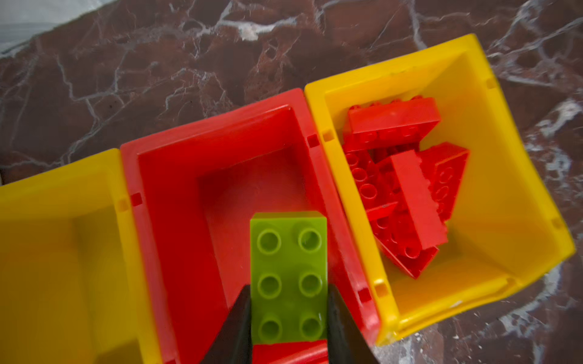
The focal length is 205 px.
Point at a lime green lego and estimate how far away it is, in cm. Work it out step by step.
Pixel: (288, 277)
Edges: (251, 278), (327, 277)
Span in pixels = √((327 - 251)² + (278 - 277)²) = 76 px
Physical span ≈ 3.0 cm
Distance = focal length · physical span / span in pixels = 205 · 3.0 / 76 = 8.1 cm
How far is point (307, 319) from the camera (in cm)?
7.5
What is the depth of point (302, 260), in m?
0.082
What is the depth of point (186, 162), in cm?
15.7
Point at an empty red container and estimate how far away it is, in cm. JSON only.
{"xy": [176, 176], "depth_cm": 16.4}
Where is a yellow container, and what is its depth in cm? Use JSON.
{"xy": [505, 189], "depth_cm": 13.6}
